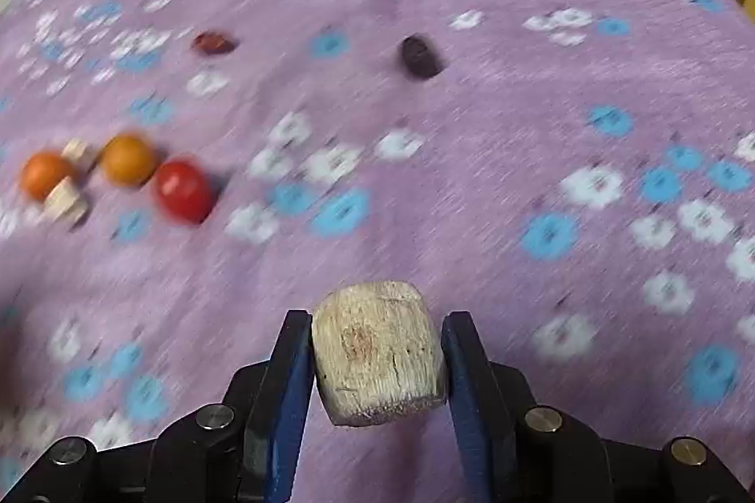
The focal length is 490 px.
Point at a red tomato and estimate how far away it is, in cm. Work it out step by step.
Position in the image: (183, 188)
Opposite edges: (170, 214), (197, 167)
Apparent size = √((197 - 170)² + (214 - 167)²) = 54 px
Actual size ≈ 2.5 cm
Distance = focal length × actual size / apparent size = 490 × 2.5 / 54 = 22.7 cm
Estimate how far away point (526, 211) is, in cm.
19.8
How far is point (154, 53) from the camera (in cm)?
34.6
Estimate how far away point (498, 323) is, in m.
0.169
